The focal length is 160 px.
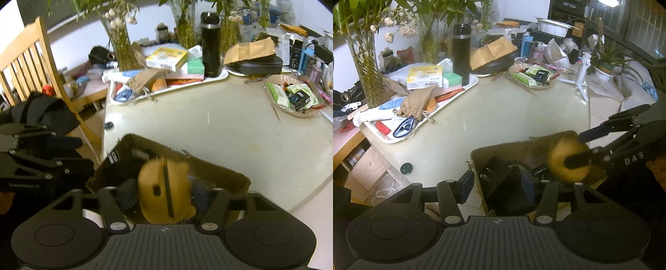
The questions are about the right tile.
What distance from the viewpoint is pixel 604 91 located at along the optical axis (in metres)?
1.158

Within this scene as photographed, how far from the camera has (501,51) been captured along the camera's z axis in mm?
563

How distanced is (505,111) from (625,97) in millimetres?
1458

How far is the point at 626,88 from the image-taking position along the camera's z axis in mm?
1167

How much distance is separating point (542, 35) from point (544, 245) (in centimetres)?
106.6

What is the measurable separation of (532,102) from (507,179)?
381 millimetres

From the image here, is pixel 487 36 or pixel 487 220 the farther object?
pixel 487 36

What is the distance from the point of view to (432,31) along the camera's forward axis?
434 mm

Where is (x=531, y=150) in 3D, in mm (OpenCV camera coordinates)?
(71, 25, 319)

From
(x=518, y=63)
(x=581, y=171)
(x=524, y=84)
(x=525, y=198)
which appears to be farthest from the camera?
(x=518, y=63)

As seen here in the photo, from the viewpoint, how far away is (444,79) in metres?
0.463

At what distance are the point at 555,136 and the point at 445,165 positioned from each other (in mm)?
246

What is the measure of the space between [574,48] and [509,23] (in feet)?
1.764

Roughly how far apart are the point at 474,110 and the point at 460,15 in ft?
1.657

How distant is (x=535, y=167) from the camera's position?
1.050 ft

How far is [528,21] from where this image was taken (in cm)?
118.4

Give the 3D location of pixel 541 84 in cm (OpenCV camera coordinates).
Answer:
(17.8, -22.3, 59.8)

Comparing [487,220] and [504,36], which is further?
[504,36]

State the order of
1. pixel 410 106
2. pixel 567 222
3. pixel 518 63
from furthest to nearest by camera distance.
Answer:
1. pixel 518 63
2. pixel 410 106
3. pixel 567 222

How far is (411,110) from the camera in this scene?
345 mm

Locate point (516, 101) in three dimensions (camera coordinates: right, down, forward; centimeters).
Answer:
(6.3, -12.9, 52.3)

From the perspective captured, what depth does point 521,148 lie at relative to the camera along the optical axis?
0.303m

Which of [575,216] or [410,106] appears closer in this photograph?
[575,216]
